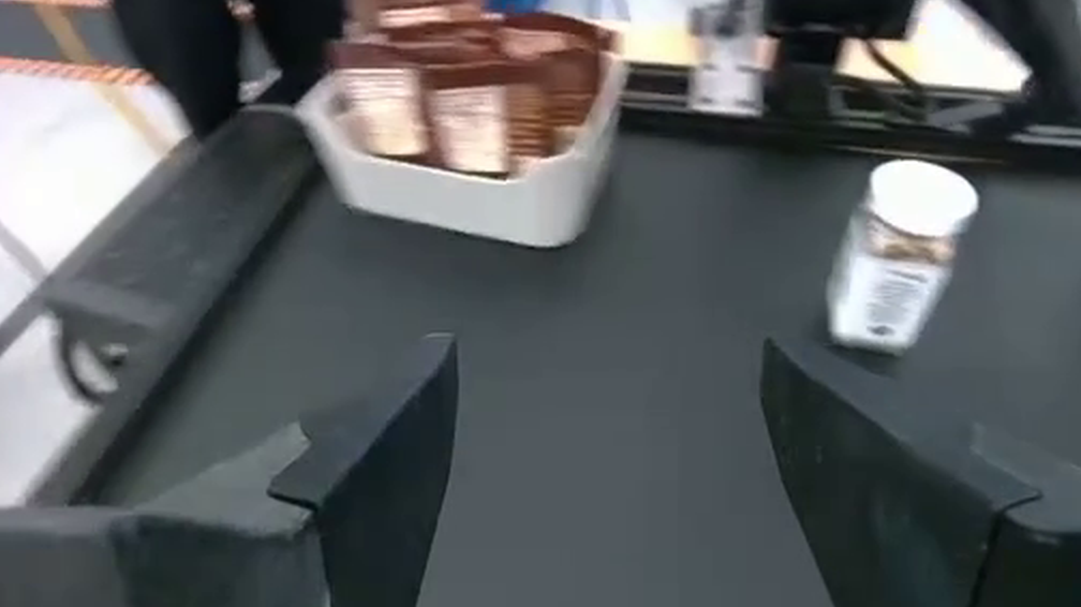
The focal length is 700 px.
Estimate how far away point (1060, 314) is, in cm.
41.4
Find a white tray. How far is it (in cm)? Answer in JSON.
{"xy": [528, 209], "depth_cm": 44.6}
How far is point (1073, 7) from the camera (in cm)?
20.9
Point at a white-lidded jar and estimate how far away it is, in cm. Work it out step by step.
Location: (891, 273)
Opposite edges: (860, 347), (934, 164)
Size in pixels = sqrt((934 - 860)^2 + (347 - 164)^2) = 197 px
Real size ≈ 11.0 cm
Depth = focal length * real size / size in pixels = 700 * 11.0 / 197 = 39.1 cm
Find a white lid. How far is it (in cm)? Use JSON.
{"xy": [923, 198], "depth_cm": 34.2}
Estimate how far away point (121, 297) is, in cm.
84.2
